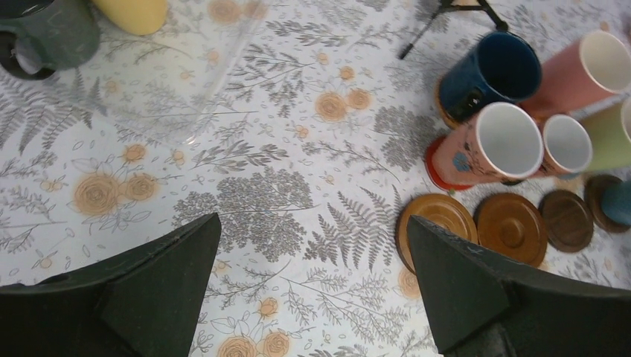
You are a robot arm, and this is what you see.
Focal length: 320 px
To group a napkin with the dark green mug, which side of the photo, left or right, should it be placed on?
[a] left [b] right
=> [a]
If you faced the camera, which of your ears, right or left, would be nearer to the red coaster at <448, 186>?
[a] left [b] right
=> [a]
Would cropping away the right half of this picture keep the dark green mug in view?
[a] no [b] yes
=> [b]
